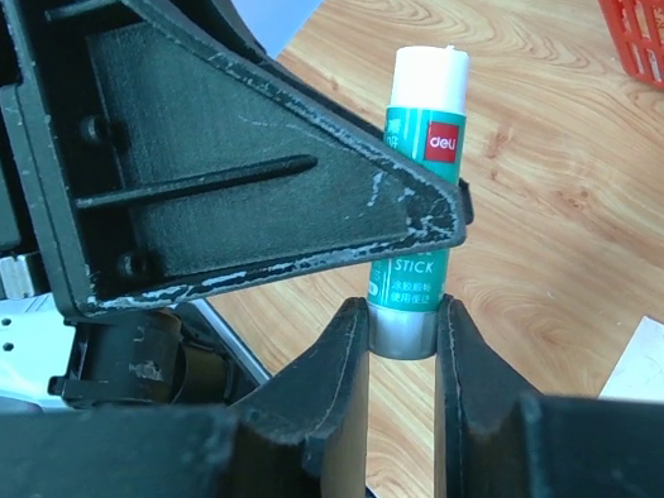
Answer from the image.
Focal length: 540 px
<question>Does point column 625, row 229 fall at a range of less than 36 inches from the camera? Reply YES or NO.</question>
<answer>YES</answer>
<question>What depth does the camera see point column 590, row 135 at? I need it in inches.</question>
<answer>around 16.4 inches</answer>
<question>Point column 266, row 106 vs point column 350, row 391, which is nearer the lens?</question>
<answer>point column 350, row 391</answer>
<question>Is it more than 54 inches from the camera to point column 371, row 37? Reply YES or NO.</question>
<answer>NO</answer>
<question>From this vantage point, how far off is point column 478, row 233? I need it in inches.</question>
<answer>around 17.2 inches</answer>
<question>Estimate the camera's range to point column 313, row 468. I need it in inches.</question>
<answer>around 2.2 inches</answer>
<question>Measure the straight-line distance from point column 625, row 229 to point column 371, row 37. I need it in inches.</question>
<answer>around 13.8 inches</answer>
